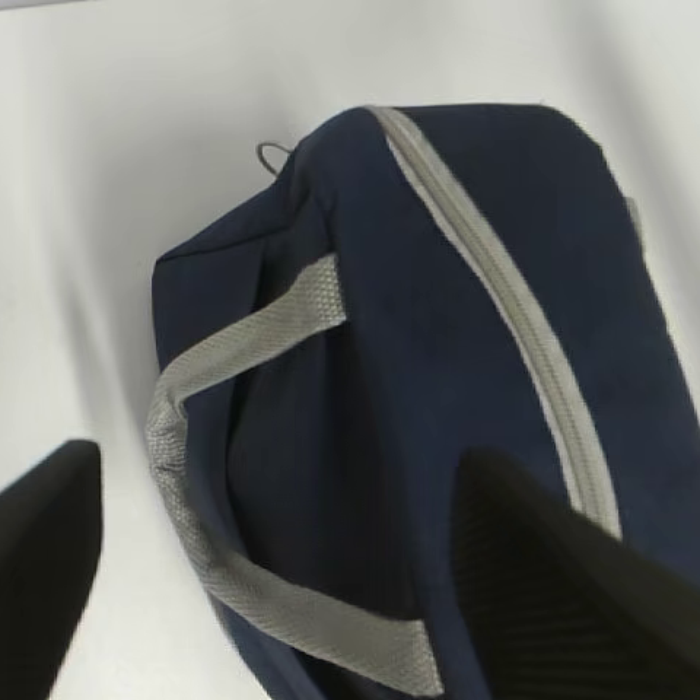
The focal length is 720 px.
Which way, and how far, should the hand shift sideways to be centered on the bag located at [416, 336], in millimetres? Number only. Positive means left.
-39
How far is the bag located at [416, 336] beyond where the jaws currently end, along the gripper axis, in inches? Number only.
3.5
